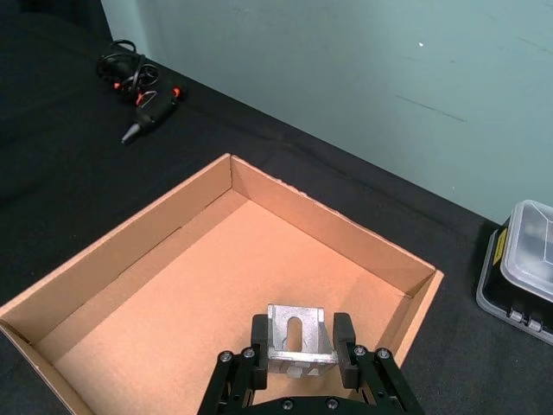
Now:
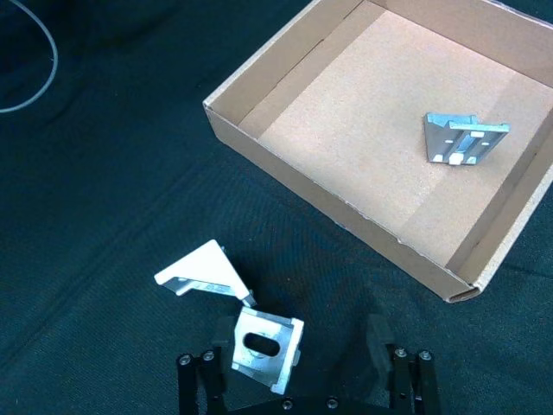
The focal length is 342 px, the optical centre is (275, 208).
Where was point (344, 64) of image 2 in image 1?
[195, 255]
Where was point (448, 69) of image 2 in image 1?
[299, 264]
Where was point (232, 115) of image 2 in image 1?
[44, 319]
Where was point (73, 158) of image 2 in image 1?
out of view
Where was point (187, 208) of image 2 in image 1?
out of view
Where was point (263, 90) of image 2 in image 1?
[97, 285]
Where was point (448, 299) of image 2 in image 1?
out of view
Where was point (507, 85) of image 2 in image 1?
[355, 283]
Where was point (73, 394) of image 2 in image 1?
out of view
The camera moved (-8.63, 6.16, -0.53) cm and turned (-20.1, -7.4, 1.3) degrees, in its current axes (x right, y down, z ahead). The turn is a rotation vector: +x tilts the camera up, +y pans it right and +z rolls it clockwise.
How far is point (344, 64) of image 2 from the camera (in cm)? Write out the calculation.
In image 1: (195, 255)
Lens distortion: small
Corrected for the turn = (195, 255) rotated by (20.1, 7.4, -1.3) degrees = (240, 135)
Parallax in x = 240 − 344 = -104 px
Pixels from centre = 240 − 275 = -35 px
Depth = (focal length × move right − pixels from centre × move ahead) ÷ parallax = (342 × (-8.63) − (-35) × (-0.53)) ÷ (-104) = (-2951.46 − 18.55) ÷ (-104) = -2970.01 ÷ (-104) = 28.6 cm
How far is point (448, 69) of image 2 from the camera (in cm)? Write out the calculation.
In image 1: (299, 264)
Lens distortion: small
Corrected for the turn = (299, 264) rotated by (20.1, 7.4, -1.3) degrees = (345, 141)
Parallax in x = 345 − 448 = -103 px
Pixels from centre = 345 − 275 = 70 px
Depth = (focal length × move right − pixels from centre × move ahead) ÷ parallax = (342 × (-8.63) − 70 × (-0.53)) ÷ (-103) = (-2951.46 − (-37.1)) ÷ (-103) = -2914.36 ÷ (-103) = 28.3 cm
